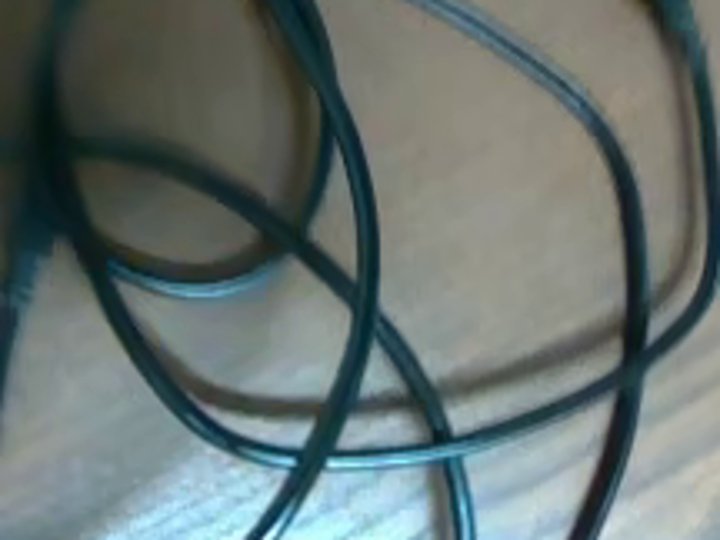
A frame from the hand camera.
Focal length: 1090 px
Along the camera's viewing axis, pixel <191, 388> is 230 millimetres out.
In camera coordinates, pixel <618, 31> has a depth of 256 millimetres.
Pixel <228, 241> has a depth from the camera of 233 millimetres.
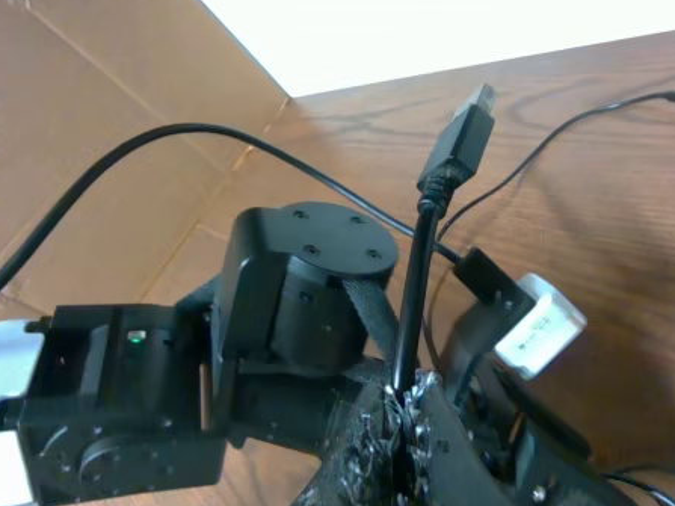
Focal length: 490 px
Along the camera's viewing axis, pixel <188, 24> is 922 millimetres out.
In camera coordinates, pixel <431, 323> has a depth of 462 millimetres.
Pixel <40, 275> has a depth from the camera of 869 millimetres.
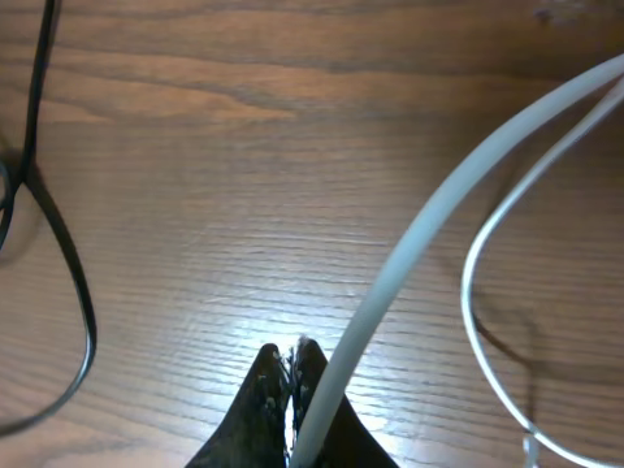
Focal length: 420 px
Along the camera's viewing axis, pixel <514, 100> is 180 millimetres out.
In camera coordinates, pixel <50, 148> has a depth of 227 millimetres.
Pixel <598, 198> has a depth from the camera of 177 millimetres.
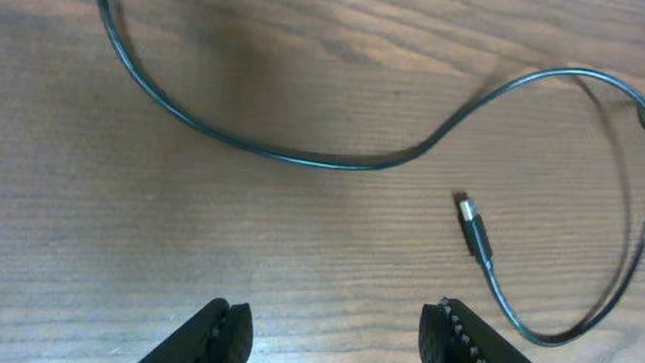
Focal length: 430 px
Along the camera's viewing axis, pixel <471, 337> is 78 millimetres out.
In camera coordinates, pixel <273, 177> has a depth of 233 millimetres.
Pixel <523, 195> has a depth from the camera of 285 millimetres.
